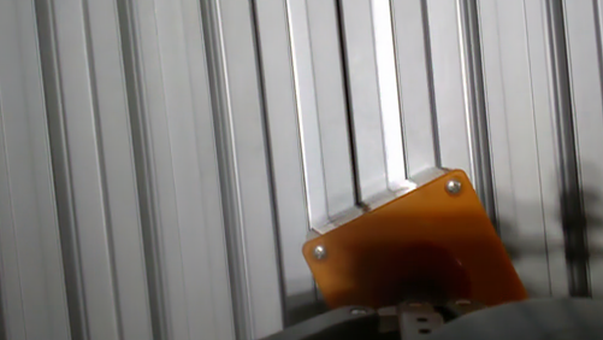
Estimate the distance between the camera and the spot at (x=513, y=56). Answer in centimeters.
28.4
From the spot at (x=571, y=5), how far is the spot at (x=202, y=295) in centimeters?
25.0
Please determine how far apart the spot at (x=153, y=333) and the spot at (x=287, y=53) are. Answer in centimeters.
16.8
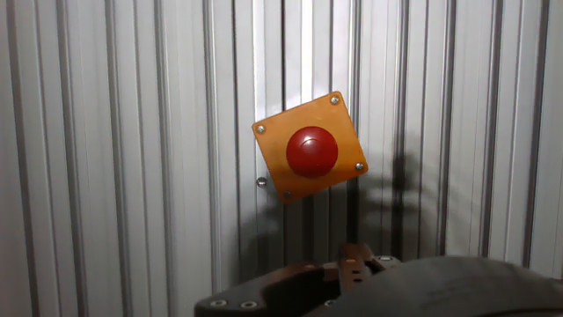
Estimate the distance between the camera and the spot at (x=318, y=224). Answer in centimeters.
39.6
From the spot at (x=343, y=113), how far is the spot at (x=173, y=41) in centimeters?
17.4
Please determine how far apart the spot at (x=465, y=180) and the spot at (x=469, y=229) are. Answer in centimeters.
5.1
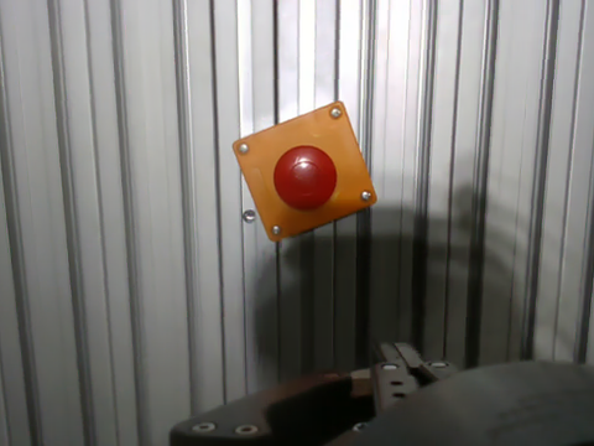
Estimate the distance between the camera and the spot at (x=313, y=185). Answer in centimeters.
35.0
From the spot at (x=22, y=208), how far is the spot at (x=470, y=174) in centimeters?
34.5
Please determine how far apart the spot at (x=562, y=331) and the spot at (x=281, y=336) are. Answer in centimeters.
22.8
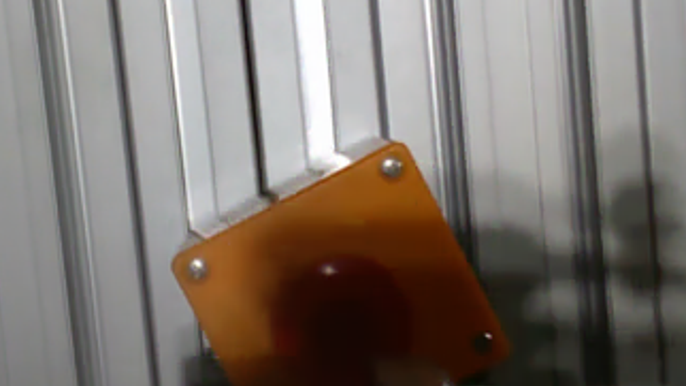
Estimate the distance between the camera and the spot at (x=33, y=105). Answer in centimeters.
33.0
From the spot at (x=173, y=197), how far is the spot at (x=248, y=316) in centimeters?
7.5
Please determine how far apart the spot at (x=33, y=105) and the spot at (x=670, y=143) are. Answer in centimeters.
22.4
